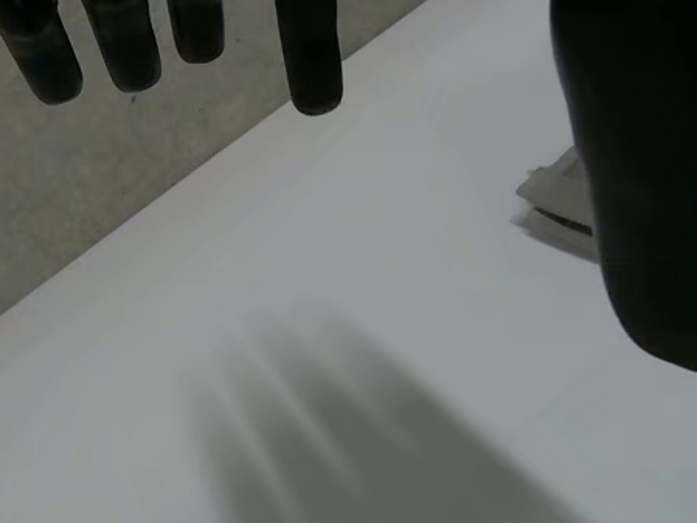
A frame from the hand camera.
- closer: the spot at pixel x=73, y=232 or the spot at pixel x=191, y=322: the spot at pixel x=191, y=322
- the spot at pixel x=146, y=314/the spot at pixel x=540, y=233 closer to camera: the spot at pixel x=540, y=233
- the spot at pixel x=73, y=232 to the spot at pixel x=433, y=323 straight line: 47.4 centimetres
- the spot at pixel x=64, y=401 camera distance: 42.9 centimetres
